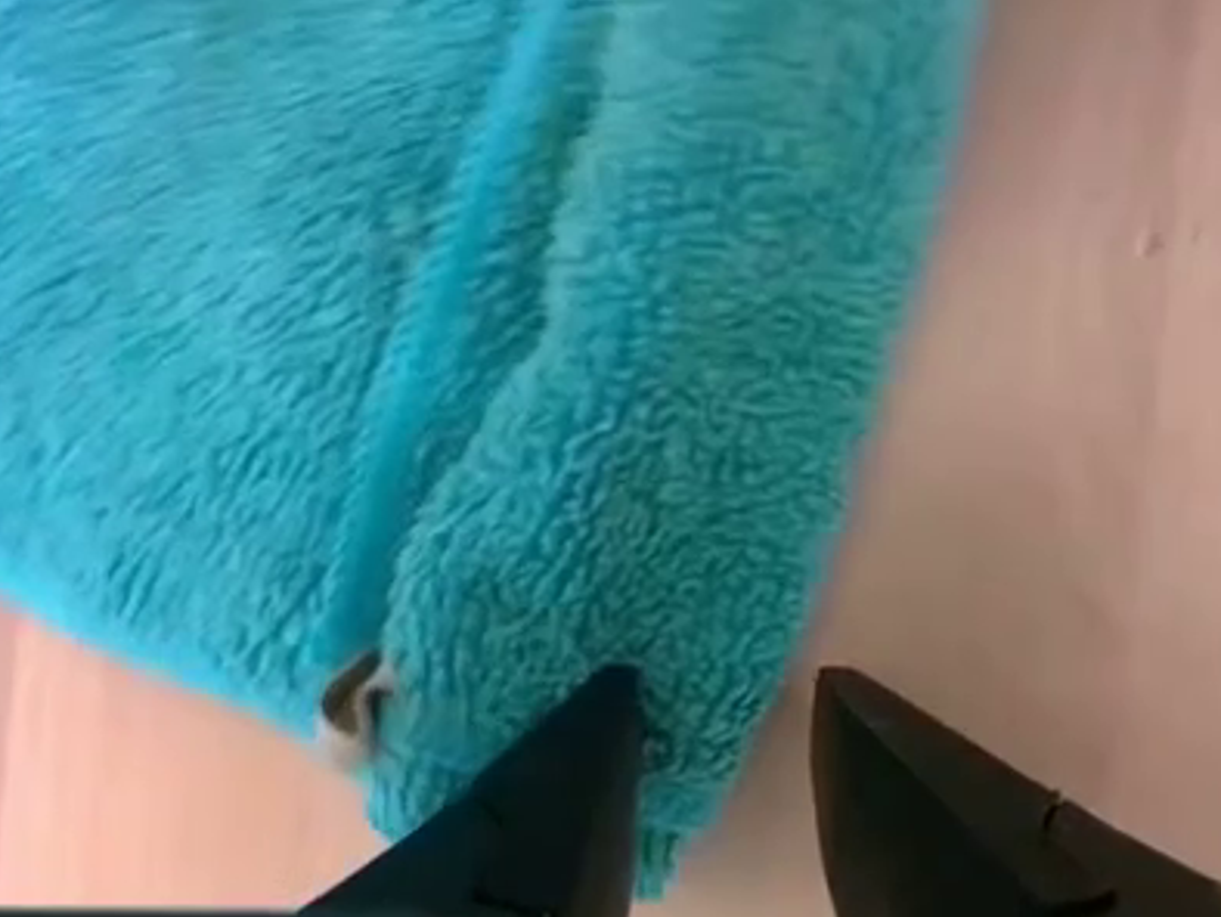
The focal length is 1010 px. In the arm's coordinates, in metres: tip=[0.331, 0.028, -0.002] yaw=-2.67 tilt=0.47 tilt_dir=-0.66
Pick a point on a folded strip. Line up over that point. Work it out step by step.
Folded strip: at (664, 717)
Where the gripper would land: (718, 730)
Error right in the picture ≈ -0.005 m
Error up in the picture ≈ 0.001 m
Picture right, in the arm's axes = (cos(yaw), sin(yaw)) = (cos(-2.67), sin(-2.67)) = (-0.891, -0.454)
Picture up, in the arm's axes = (-sin(yaw), cos(yaw)) = (0.454, -0.891)
Move = error right * picture right + error up * picture up = -0.005 * (-0.891, -0.454) + 0.001 * (0.454, -0.891) = (0.005, 0.001) m
Goal = tip + move = (0.331, 0.028) + (0.005, 0.001) = (0.336, 0.029) m
Length of the move = sqrt(0.005^2 + 0.001^2) = 0.005 m
Lined up already (within 0.02 m)? 0.005 < 0.02, so yes
